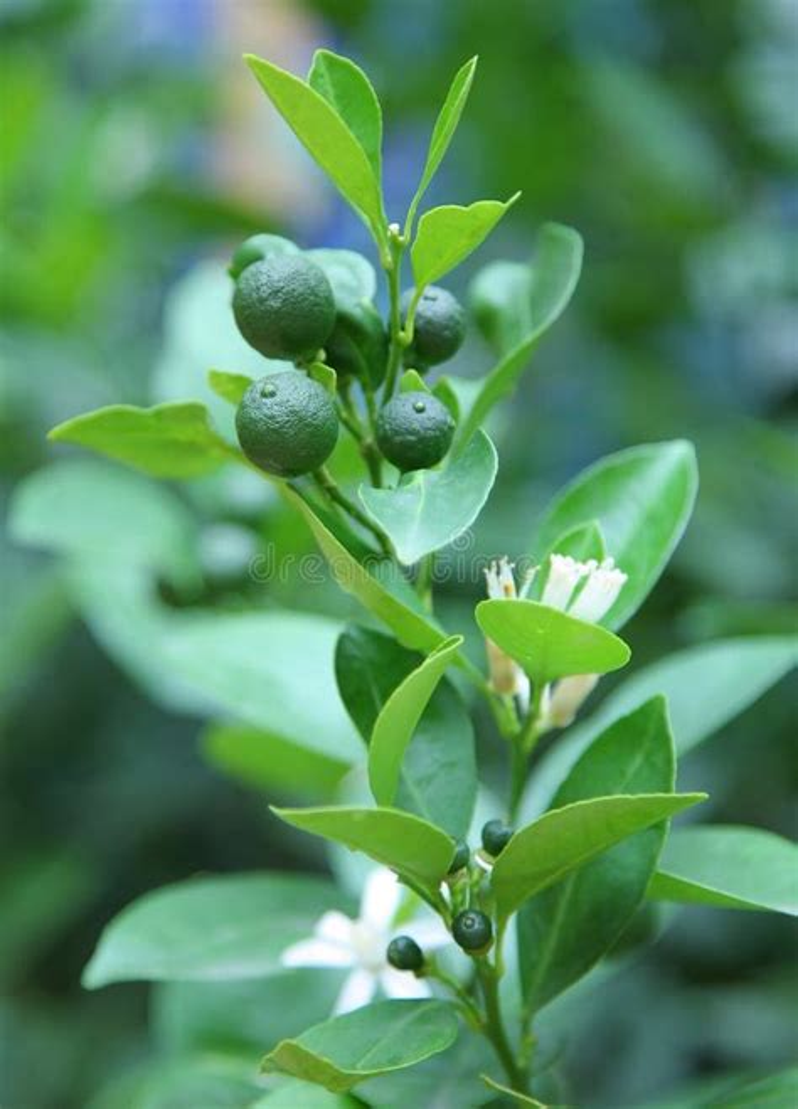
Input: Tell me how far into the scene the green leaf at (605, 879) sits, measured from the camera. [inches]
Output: 14.9 inches
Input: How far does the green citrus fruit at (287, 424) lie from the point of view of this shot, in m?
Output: 0.349 meters
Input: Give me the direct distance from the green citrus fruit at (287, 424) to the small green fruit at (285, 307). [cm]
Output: 2.1 centimeters
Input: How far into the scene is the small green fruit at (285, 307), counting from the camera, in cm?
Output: 35.6 centimeters
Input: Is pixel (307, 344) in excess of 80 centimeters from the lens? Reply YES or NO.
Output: NO
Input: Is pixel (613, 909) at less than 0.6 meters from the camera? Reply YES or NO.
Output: YES
